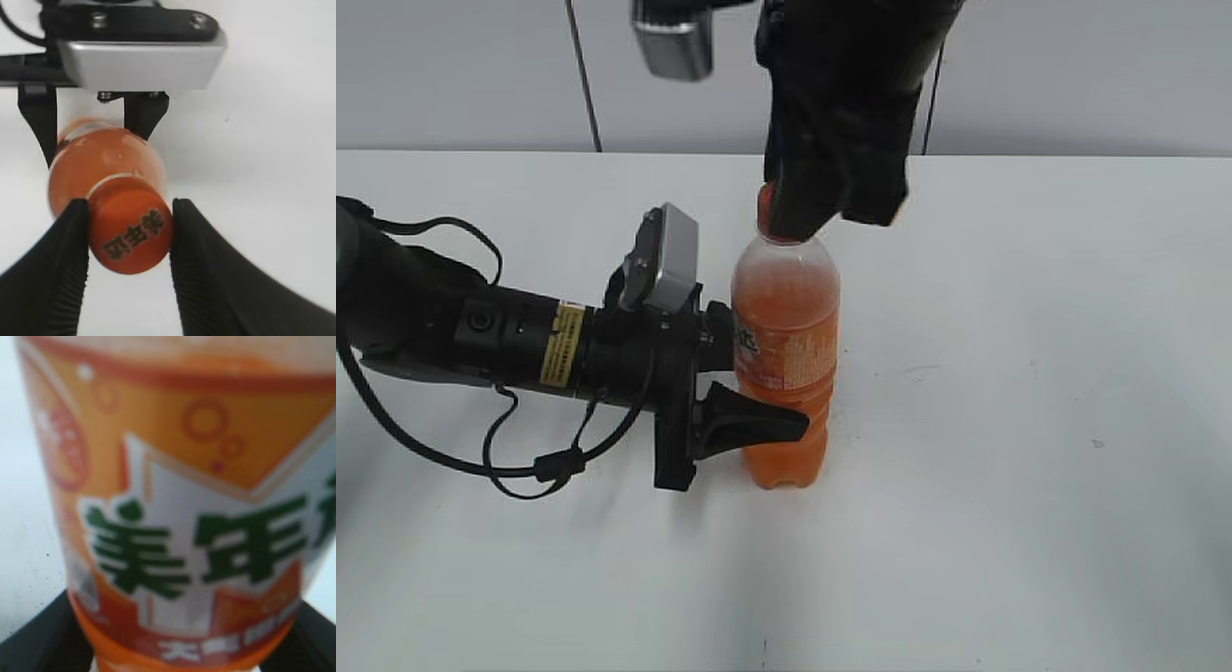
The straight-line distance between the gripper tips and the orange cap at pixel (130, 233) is 1 cm.
